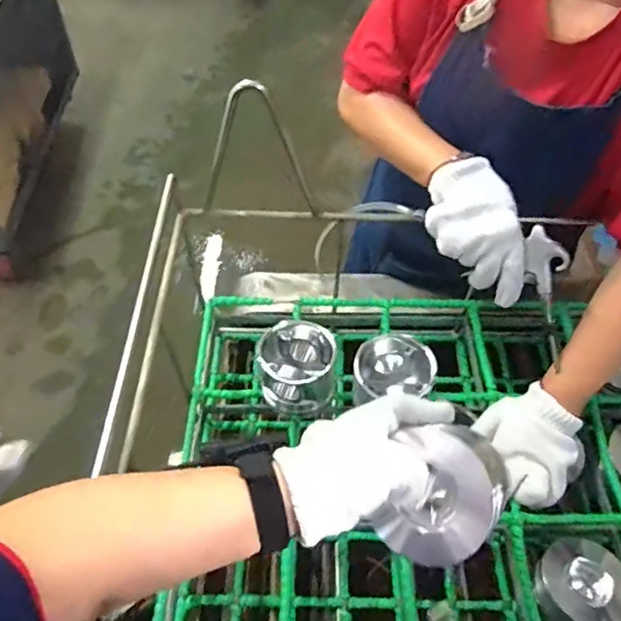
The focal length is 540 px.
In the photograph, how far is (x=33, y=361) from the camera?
1606 millimetres

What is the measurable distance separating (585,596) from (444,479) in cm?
32.7

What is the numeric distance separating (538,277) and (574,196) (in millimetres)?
102

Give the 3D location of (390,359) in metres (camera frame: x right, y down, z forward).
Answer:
(0.100, 0.060, 0.667)

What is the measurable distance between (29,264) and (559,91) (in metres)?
1.768

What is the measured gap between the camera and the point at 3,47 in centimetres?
156.2

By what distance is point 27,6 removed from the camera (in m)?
1.632

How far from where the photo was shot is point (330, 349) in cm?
67.6

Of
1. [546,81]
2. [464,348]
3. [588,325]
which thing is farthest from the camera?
[464,348]

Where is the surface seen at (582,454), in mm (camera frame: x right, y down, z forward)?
(339, 180, 669)

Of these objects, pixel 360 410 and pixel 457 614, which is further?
pixel 457 614

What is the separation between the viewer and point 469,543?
37.1 cm

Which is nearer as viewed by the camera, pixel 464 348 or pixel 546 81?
pixel 546 81

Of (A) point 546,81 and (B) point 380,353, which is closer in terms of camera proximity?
(A) point 546,81

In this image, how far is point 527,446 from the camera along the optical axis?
62.7 centimetres

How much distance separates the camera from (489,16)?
0.550 m

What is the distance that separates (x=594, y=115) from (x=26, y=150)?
174.9cm

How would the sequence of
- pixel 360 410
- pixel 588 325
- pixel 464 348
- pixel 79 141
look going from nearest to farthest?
pixel 360 410 → pixel 588 325 → pixel 464 348 → pixel 79 141

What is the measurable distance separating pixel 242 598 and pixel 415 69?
2.191 feet

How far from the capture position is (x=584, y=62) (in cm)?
54.4

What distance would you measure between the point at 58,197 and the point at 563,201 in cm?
196.9

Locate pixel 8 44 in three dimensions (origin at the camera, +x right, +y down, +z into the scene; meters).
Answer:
(-0.888, -0.783, 1.580)

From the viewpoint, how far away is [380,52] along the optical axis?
0.668 m
